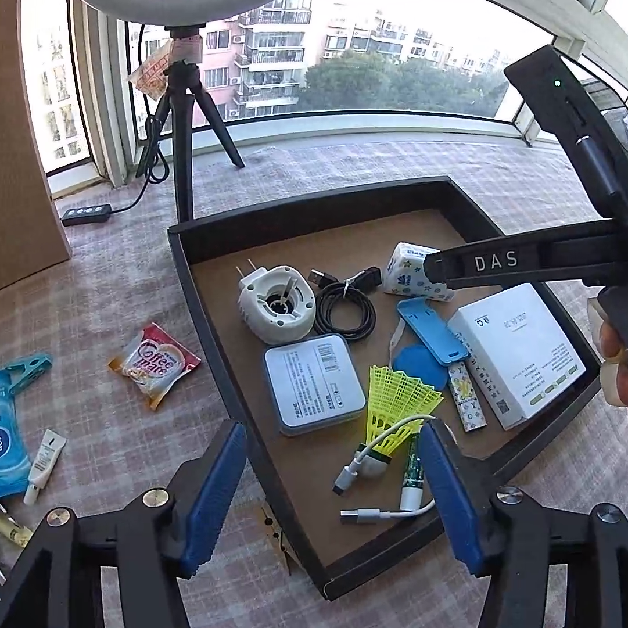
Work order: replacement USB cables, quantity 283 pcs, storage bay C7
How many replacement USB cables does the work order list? The work order lists 283 pcs of replacement USB cables.
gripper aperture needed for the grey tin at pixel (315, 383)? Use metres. 0.064
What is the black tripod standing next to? The black tripod is standing next to the window, just behind the tray.
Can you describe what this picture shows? A black-rimmed tray holding small items such as a shuttlecock, cables and boxes sits on a checked cloth by a window, with gripper parts in the foreground.
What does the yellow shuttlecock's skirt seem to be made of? Plastic mesh
